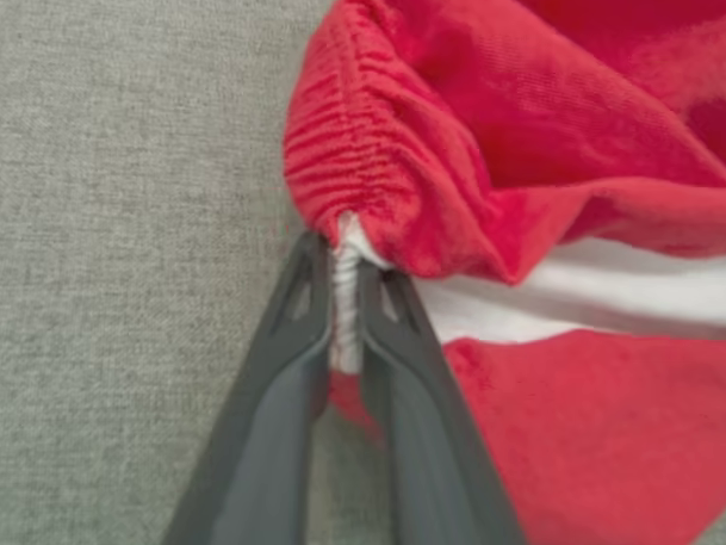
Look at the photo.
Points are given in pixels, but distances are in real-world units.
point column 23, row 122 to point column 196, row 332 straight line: 7 cm
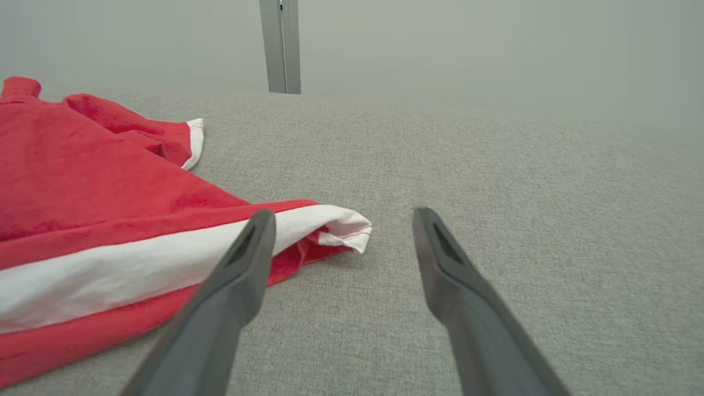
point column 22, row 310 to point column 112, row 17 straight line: 78 cm
